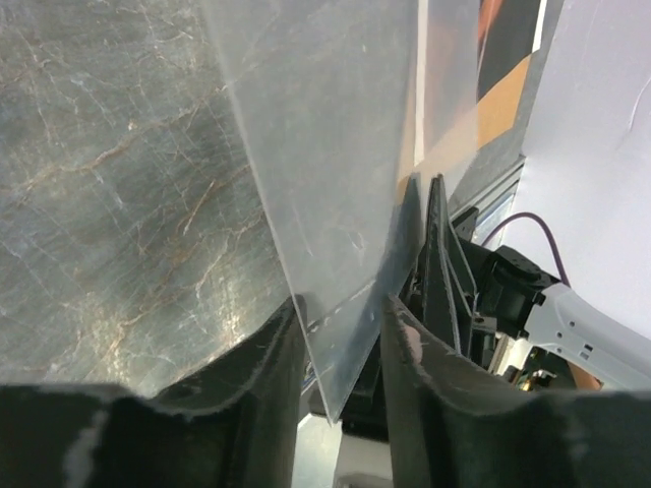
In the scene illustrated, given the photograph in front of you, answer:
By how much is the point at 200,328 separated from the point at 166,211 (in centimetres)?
8.9

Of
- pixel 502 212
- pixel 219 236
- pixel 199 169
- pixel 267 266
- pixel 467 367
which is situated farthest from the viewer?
pixel 502 212

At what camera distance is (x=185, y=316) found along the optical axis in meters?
0.268

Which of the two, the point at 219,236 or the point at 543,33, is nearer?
the point at 219,236

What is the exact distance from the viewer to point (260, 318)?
0.329 meters

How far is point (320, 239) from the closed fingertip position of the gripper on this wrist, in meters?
0.183

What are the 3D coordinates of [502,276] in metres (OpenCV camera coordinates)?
(0.203, 0.037, 0.493)

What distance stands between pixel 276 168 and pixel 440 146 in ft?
0.754

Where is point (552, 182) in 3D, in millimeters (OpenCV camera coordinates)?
(391, -106, 735)

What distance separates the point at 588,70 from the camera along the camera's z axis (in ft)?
2.073

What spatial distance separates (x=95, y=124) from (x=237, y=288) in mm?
140

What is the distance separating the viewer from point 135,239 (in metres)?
0.220

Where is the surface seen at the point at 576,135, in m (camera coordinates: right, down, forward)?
(0.400, -0.173, 0.680)

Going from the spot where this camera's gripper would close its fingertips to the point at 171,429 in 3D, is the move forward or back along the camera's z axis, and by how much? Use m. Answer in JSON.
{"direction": "back", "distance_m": 0.108}

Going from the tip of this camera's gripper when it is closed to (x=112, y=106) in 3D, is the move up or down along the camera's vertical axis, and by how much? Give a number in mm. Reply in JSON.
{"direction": "up", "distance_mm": 76}

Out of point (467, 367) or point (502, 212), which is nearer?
point (467, 367)

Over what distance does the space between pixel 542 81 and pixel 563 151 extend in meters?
0.119

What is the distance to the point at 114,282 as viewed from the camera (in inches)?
8.67

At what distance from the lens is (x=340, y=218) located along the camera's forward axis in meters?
0.342

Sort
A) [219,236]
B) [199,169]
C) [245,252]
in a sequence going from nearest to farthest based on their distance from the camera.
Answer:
[199,169], [219,236], [245,252]

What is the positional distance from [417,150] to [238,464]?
0.377m

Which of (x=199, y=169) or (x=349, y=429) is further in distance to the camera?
(x=199, y=169)

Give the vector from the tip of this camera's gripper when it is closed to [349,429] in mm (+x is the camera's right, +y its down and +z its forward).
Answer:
(6, 68, 56)

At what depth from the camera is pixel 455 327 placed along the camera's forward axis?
0.682 ft

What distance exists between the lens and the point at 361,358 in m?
0.209

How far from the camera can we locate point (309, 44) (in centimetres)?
25.5

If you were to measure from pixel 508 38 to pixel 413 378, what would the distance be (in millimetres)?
500
